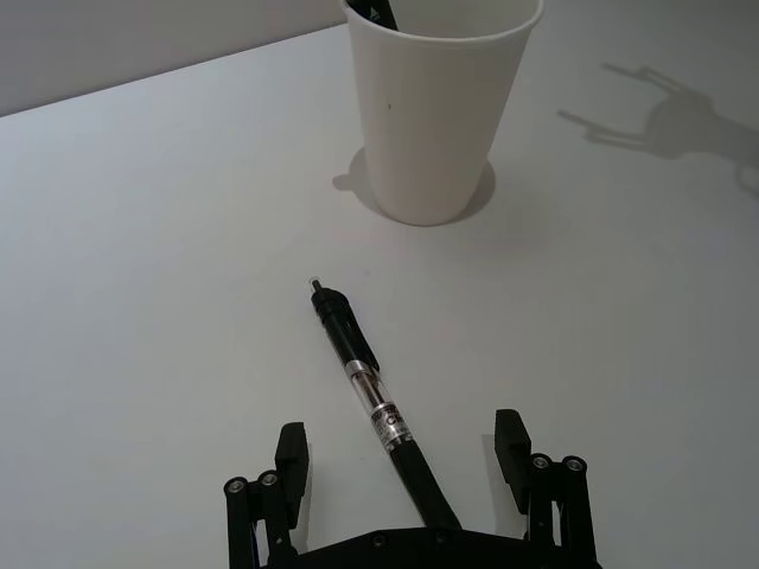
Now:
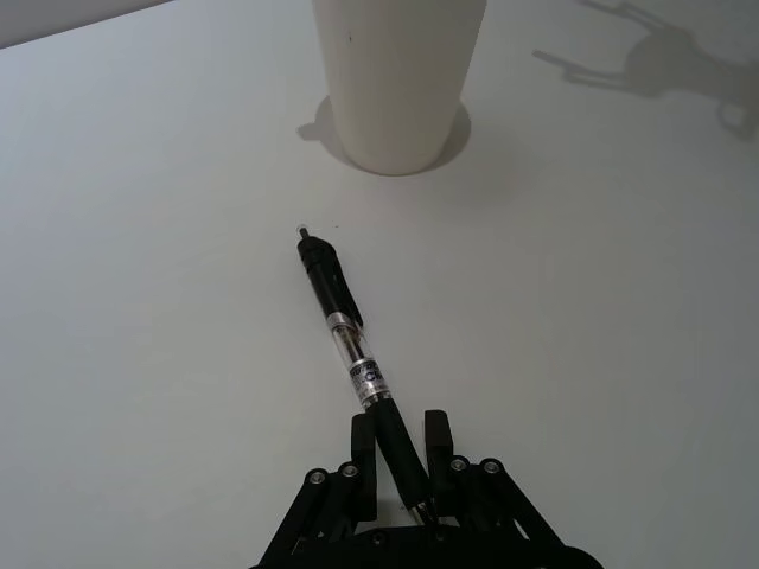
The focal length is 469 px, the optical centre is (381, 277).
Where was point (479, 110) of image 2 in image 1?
[505, 166]
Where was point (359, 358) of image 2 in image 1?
[380, 403]
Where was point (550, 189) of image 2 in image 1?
[572, 244]
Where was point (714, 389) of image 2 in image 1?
[736, 450]
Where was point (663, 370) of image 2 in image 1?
[684, 428]
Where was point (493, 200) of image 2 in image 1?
[517, 253]
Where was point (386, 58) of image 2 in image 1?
[421, 122]
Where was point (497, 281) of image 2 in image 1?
[519, 332]
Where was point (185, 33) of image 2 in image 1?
[232, 87]
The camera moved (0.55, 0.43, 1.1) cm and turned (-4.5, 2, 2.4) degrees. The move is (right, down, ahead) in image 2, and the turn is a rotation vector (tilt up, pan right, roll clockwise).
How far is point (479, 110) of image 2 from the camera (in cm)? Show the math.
Same point in image 1: (505, 166)
Lens distortion: small
With the camera's turn undone = (505, 166) rotated by (4.5, -2, -2.4) degrees = (485, 123)
Parallax in y = 123 - 110 = 13 px
Pixels from centre = 123 - 277 = -154 px
Depth = (focal length * move down - pixels from centre * move ahead) / parallax = (469 * 0.43 - (-154) * 1.1) / 13 = (201.67 - (-169.4)) / 13 = 371.07 / 13 = 28.5 cm
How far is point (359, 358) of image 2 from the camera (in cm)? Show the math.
Same point in image 1: (380, 403)
Lens distortion: small
With the camera's turn undone = (380, 403) rotated by (4.5, -2, -2.4) degrees = (368, 365)
Parallax in x = 368 - 359 = 9 px, too small to triangulate
Depth ~ 19.0 cm
